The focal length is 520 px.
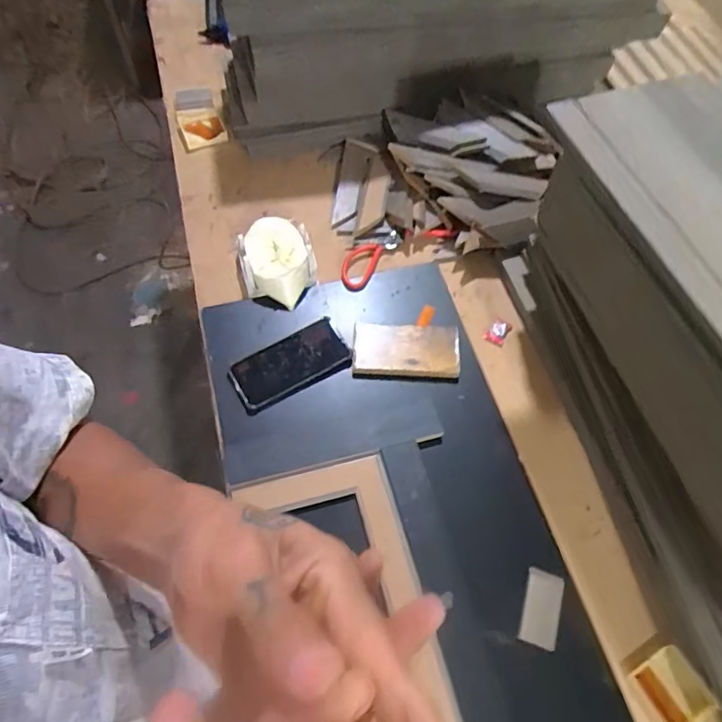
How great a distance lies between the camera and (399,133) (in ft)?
2.822

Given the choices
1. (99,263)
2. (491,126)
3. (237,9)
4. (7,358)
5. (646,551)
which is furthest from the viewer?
(99,263)

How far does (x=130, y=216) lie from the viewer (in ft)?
5.749

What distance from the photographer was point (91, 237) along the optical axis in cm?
171.0

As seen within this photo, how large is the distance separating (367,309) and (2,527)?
1.912 feet

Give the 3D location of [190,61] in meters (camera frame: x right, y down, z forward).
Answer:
(-0.334, -0.585, 1.007)

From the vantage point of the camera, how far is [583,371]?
701 mm

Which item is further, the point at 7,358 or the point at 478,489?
the point at 478,489

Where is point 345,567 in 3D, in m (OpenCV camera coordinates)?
(-0.006, 0.086, 0.214)

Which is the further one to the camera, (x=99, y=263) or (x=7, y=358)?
(x=99, y=263)

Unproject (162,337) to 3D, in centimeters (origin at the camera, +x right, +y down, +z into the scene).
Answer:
(-63.1, -7.6, 164.0)

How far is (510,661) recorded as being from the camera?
0.593m

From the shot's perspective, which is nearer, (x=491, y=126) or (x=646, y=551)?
(x=646, y=551)

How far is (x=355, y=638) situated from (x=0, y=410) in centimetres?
27.6

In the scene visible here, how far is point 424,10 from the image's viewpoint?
73.5 cm

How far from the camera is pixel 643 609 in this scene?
59.8 cm

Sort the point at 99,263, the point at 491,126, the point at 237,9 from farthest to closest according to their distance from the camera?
the point at 99,263 > the point at 491,126 > the point at 237,9

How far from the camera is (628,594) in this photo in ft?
2.003

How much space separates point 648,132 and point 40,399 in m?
0.591

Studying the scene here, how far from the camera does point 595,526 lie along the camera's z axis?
25.54 inches

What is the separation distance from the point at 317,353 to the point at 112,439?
1.268 ft

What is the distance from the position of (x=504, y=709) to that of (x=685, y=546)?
276mm

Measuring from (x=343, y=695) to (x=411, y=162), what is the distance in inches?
31.07
